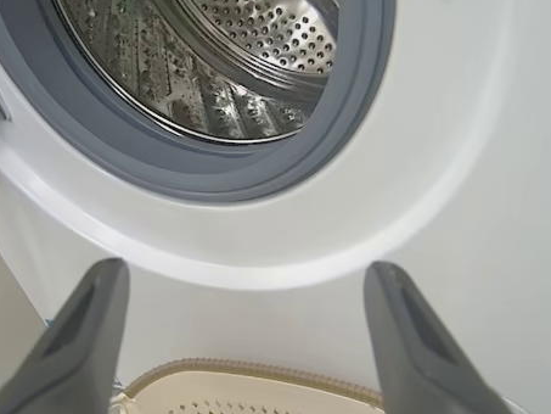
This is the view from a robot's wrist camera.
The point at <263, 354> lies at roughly 22 in from the camera.
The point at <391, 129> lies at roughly 15 in from the camera.
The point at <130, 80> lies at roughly 21 in from the camera.
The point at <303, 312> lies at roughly 20 in from the camera.
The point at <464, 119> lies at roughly 14 in from the camera.
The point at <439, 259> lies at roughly 16 in from the camera.
